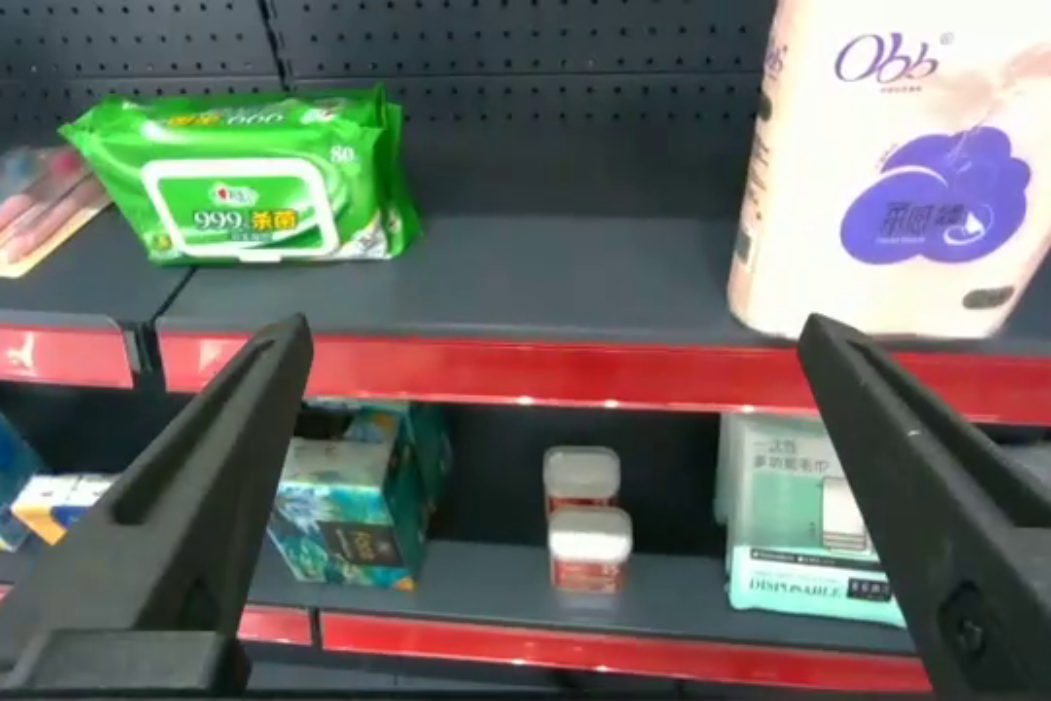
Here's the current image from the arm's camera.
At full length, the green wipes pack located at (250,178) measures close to 0.191 m.
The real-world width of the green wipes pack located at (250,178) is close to 0.107 m.
